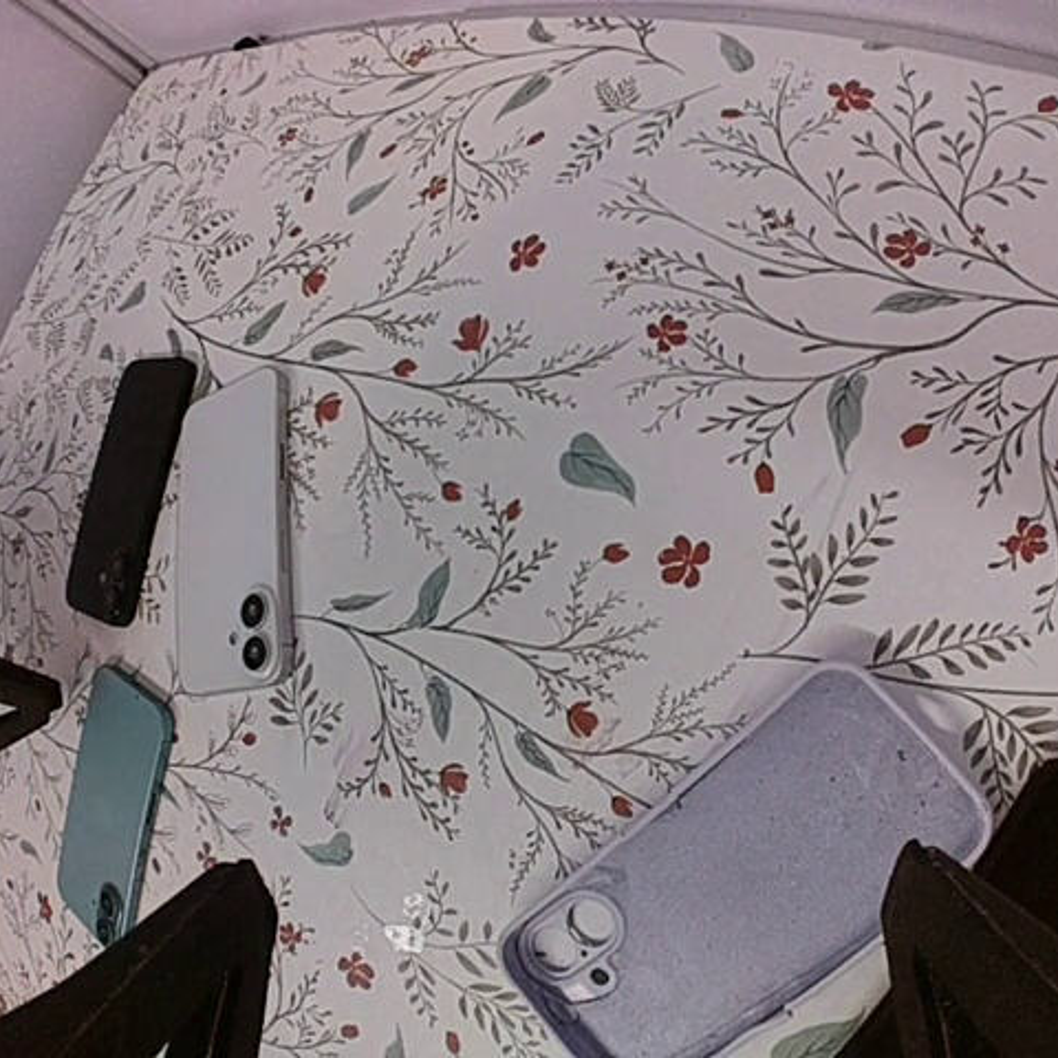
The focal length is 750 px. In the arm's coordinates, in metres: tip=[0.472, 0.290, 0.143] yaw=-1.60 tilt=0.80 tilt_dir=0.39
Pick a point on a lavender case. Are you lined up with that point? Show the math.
Lavender case: pixel (741, 893)
Going straight down, the gripper lands at: (744, 805)
Gap right in the picture ≈ -0.002 m
Gap up in the picture ≈ -0.027 m
Picture right, in the arm's axes = (cos(yaw), sin(yaw)) = (cos(-1.60), sin(-1.60)) = (-0.029, -1.000)
Picture up, in the arm's axes = (-sin(yaw), cos(yaw)) = (1.000, -0.029)
Move = gap right * picture right + gap up * picture up = -0.002 * (-0.029, -1.000) + (-0.027) * (1.000, -0.029) = (-0.027, 0.003) m
Target = tip + move = (0.472, 0.290) + (-0.027, 0.003) = (0.445, 0.293) m
Distance to move = sqrt((-0.027)^2 + 0.003^2) = 0.027 m
Lined up (within 0.02 m)? 0.027 >= 0.02, so no
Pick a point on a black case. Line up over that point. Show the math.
Black case: pixel (117, 508)
Going straight down, the gripper lands at: (744, 805)
Gap right in the picture ≈ -0.312 m
Gap up in the picture ≈ 0.136 m
Picture right, in the arm's axes = (cos(yaw), sin(yaw)) = (cos(-1.60), sin(-1.60)) = (-0.029, -1.000)
Picture up, in the arm's axes = (-sin(yaw), cos(yaw)) = (1.000, -0.029)
Move = gap right * picture right + gap up * picture up = -0.312 * (-0.029, -1.000) + 0.136 * (1.000, -0.029) = (0.145, 0.308) m
Target = tip + move = (0.472, 0.290) + (0.145, 0.308) = (0.617, 0.598) m
Distance to move = sqrt(0.145^2 + 0.308^2) = 0.340 m
Lined up to begin with (within 0.02 m)? 0.340 >= 0.02, so no
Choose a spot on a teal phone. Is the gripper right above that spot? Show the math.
Teal phone: pixel (124, 754)
Going straight down, the gripper lands at: (744, 805)
Gap right in the picture ≈ -0.295 m
Gap up in the picture ≈ 0.006 m
Picture right, in the arm's axes = (cos(yaw), sin(yaw)) = (cos(-1.60), sin(-1.60)) = (-0.029, -1.000)
Picture up, in the arm's axes = (-sin(yaw), cos(yaw)) = (1.000, -0.029)
Move = gap right * picture right + gap up * picture up = -0.295 * (-0.029, -1.000) + 0.006 * (1.000, -0.029) = (0.015, 0.295) m
Target = tip + move = (0.472, 0.290) + (0.015, 0.295) = (0.487, 0.585) m
Distance to move = sqrt(0.015^2 + 0.295^2) = 0.295 m
Lined up (within 0.02 m)? 0.295 >= 0.02, so no
